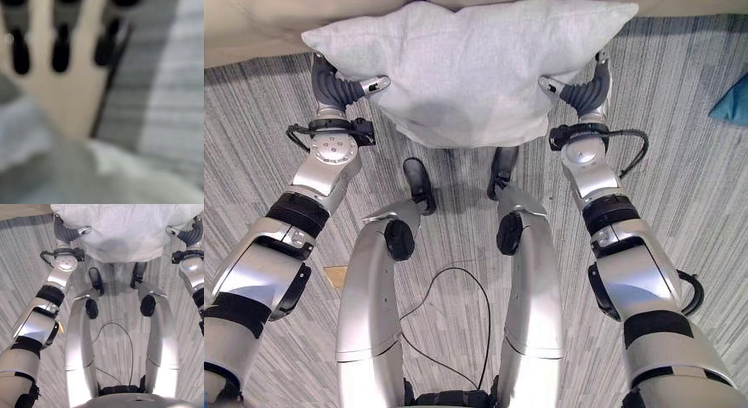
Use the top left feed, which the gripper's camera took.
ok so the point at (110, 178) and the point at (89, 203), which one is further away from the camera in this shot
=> The point at (110, 178).
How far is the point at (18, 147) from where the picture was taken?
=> 15.0 cm.
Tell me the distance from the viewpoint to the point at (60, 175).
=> 13.9 cm.
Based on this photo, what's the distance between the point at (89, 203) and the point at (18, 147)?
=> 5.0 cm.
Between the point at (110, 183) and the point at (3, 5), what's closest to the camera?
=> The point at (3, 5).
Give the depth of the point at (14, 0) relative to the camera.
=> 9.1 cm.
